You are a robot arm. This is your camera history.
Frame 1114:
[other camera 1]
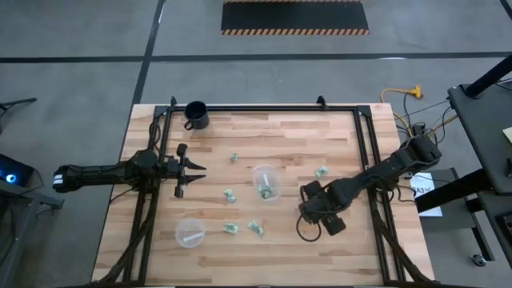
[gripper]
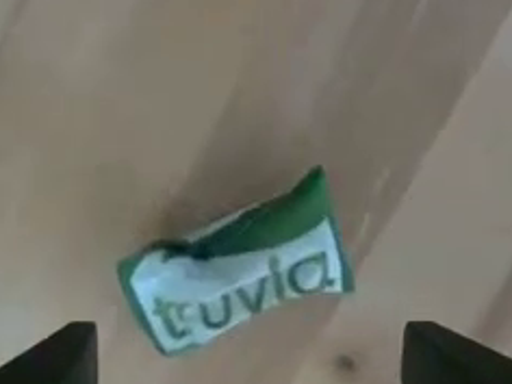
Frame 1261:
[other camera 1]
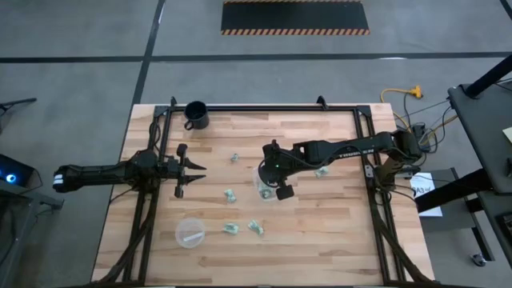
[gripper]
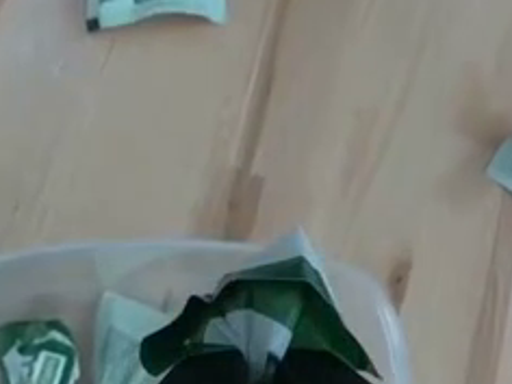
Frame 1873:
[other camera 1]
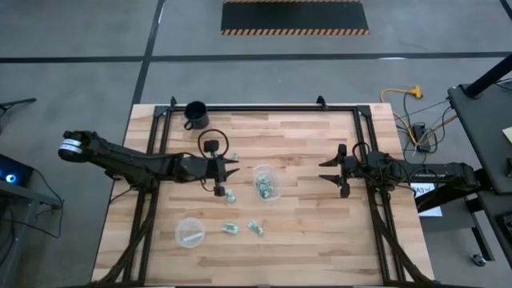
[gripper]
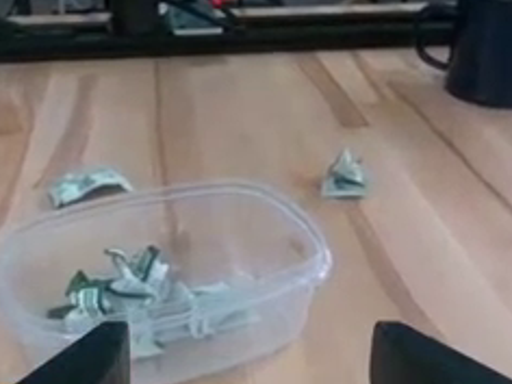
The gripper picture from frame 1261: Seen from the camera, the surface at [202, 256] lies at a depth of 9.9 in.
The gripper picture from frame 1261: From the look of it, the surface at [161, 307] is 9.6 in from the camera.
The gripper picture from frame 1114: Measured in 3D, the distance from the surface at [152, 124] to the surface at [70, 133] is 0.7 in.
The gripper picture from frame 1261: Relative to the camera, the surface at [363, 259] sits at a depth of 10.7 in.
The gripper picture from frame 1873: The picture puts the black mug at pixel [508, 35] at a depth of 22.9 in.
